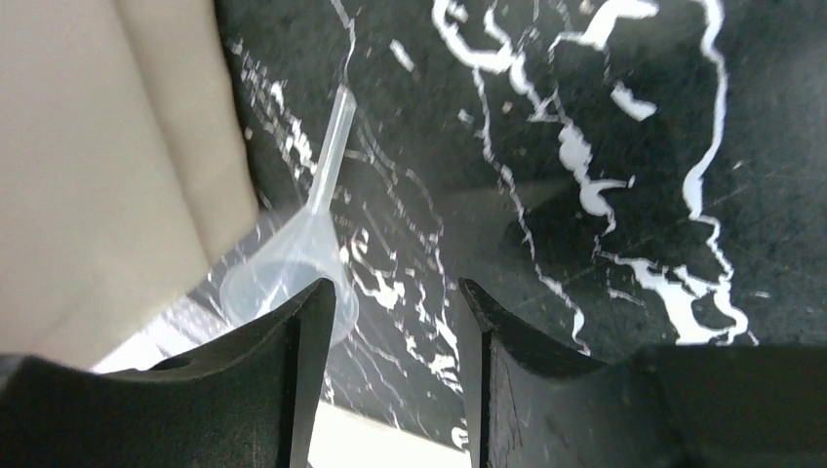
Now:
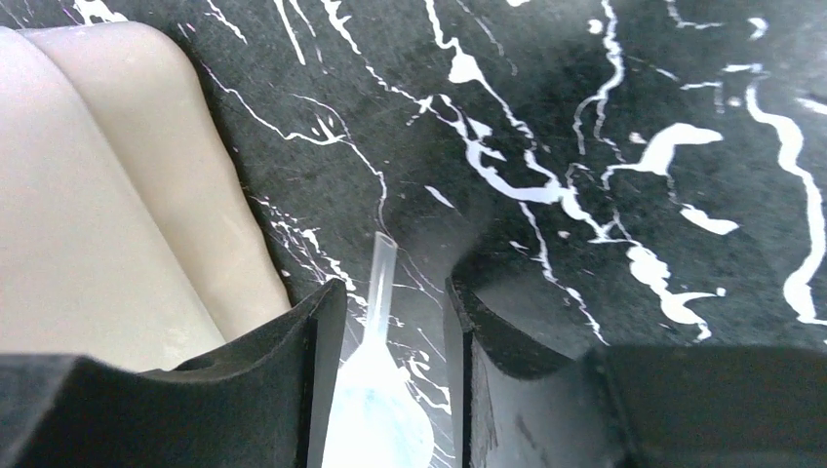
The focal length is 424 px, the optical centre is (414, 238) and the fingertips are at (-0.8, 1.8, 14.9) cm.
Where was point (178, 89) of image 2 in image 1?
out of view
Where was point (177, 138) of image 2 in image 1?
out of view
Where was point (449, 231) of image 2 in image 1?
[404, 97]
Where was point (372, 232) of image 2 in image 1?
[334, 90]
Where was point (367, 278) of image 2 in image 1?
[323, 143]
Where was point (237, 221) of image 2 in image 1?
[208, 61]
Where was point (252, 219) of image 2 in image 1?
[223, 67]
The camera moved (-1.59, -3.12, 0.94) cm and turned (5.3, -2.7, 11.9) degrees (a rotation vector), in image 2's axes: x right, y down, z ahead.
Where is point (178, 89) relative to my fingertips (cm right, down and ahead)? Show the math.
Same point in image 1: out of view, so can't triangulate
Depth ≈ 13.4 cm
Right of the camera = (x − centre x) × depth / focal length = (178 − 414) × 13.4 / 424 = -7.5 cm
Down from the camera = (y − centre y) × depth / focal length = (89 − 238) × 13.4 / 424 = -4.7 cm
From the fingertips = (right, down, depth) − fingertips = (-7.5, -4.7, 13.4) − (-0.8, 1.8, 14.9) = (-6.7, -6.5, -1.5) cm
Between the fingers? no
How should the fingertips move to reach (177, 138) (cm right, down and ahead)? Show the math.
Same point in image 1: out of view, so can't triangulate
Depth ≈ 13.5 cm
Right of the camera = (x − centre x) × depth / focal length = (177 − 414) × 13.5 / 424 = -7.5 cm
Down from the camera = (y − centre y) × depth / focal length = (138 − 238) × 13.5 / 424 = -3.2 cm
From the fingertips = (right, down, depth) − fingertips = (-7.5, -3.2, 13.5) − (-0.8, 1.8, 14.9) = (-6.7, -5.0, -1.4) cm
Between the fingers? no
